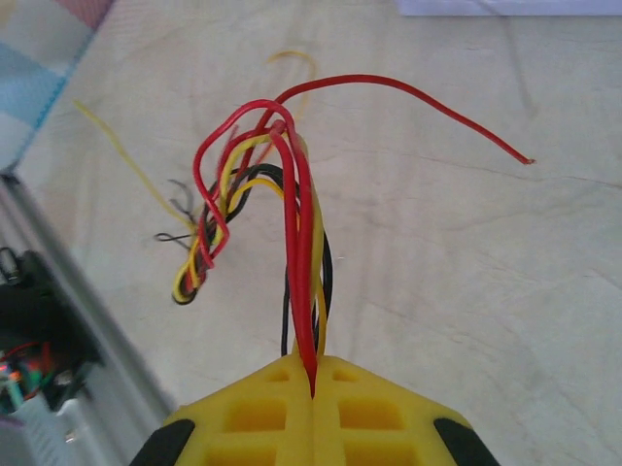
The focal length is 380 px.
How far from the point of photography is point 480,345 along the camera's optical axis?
0.666 feet

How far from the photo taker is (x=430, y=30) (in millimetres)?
269

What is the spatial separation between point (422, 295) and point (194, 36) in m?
0.364

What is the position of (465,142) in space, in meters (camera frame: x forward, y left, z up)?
(0.236, -0.098, 0.057)

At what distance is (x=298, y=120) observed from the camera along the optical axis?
1.006 feet

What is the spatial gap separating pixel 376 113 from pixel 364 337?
0.512ft

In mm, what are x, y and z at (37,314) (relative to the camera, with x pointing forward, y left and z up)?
(366, 260, -77)

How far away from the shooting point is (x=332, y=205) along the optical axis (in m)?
0.270

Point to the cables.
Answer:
(296, 204)

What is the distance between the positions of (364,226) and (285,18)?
0.221 meters

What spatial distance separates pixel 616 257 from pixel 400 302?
109 mm

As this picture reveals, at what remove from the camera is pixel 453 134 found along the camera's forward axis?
0.241 meters

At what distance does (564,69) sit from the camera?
0.219 metres

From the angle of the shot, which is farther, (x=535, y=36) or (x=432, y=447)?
(x=535, y=36)

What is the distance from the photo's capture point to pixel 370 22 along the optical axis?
0.297 meters

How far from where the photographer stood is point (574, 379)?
180 mm

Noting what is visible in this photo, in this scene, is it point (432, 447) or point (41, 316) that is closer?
point (432, 447)

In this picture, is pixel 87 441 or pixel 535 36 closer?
pixel 535 36
